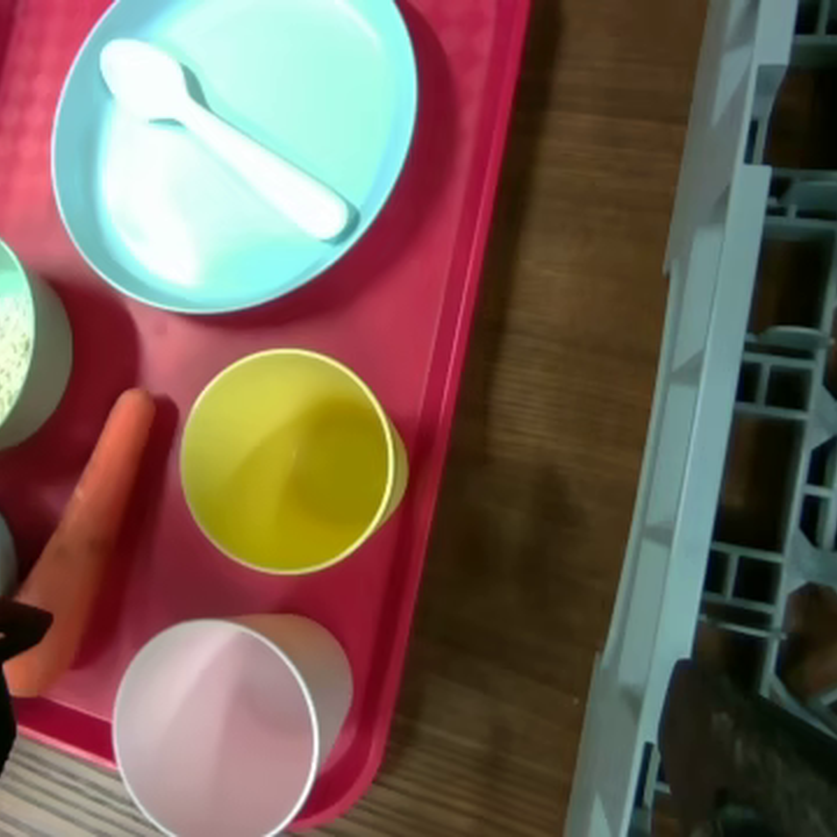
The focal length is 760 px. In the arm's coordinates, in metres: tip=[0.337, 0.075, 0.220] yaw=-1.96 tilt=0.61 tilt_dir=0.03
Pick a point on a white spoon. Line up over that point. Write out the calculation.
White spoon: pixel (229, 152)
Going straight down, the gripper lands at: (479, 565)
Offset right in the picture ≈ -0.113 m
Offset up in the picture ≈ 0.190 m
Picture right, in the arm's axes = (cos(yaw), sin(yaw)) = (cos(-1.96), sin(-1.96)) = (-0.379, -0.925)
Picture up, in the arm's axes = (-sin(yaw), cos(yaw)) = (0.925, -0.379)
Move = offset right × picture right + offset up × picture up = -0.113 × (-0.379, -0.925) + 0.190 × (0.925, -0.379) = (0.219, 0.033) m
Target = tip + move = (0.337, 0.075) + (0.219, 0.033) = (0.556, 0.108) m
Length of the move = √(0.219² + 0.033²) = 0.221 m
Lined up already (within 0.02 m)? 0.221 ≥ 0.02, so no
